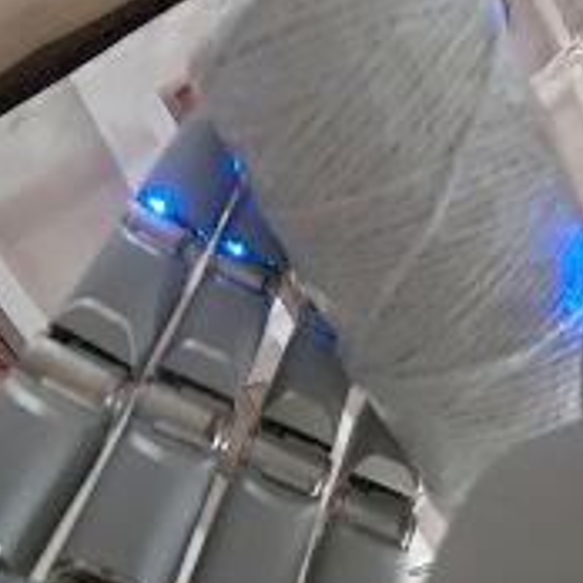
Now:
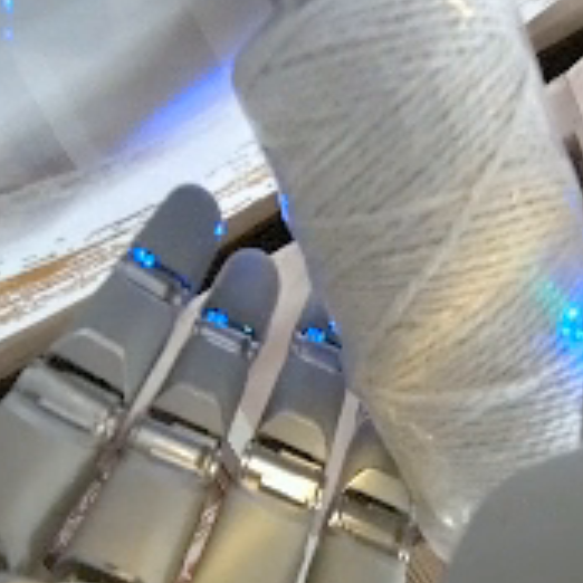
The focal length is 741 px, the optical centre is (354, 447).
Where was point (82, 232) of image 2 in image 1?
out of view
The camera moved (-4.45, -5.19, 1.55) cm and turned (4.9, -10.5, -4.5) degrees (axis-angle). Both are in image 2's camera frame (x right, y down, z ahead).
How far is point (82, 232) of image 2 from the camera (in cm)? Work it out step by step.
Same point in image 1: out of view, so can't triangulate
Depth by eye ≈ 20.5 cm
